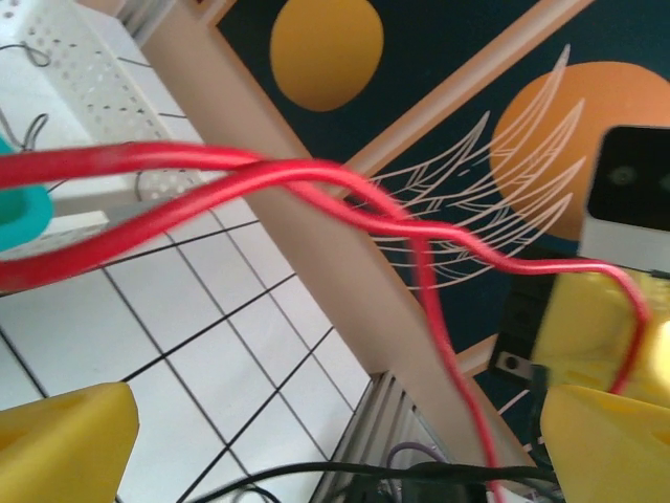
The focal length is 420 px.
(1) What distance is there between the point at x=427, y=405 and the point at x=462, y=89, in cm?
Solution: ~49.7 cm
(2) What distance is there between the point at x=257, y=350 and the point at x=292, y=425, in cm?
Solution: ~9.1 cm
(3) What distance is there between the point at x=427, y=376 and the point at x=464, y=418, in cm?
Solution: ~9.2 cm
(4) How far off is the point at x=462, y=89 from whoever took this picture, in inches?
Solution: ~22.6 in
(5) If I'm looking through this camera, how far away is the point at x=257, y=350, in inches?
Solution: ~18.7 in
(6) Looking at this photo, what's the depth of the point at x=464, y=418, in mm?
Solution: ~680 mm
